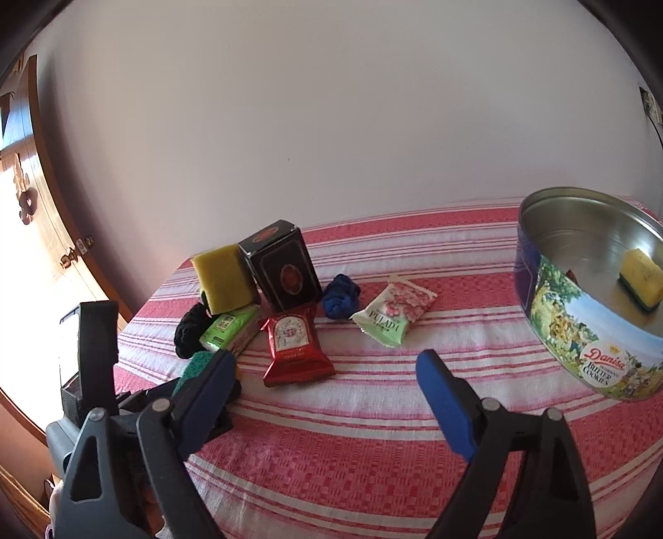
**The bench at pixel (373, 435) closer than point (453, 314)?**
yes

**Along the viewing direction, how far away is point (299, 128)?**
366mm

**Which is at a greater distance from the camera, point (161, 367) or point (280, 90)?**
point (280, 90)

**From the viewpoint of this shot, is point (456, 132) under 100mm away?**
no

